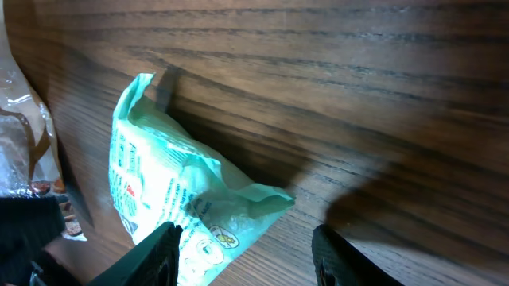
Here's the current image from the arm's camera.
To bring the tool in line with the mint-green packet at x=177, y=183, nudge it left.
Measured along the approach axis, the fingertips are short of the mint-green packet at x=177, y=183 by 6 millimeters.
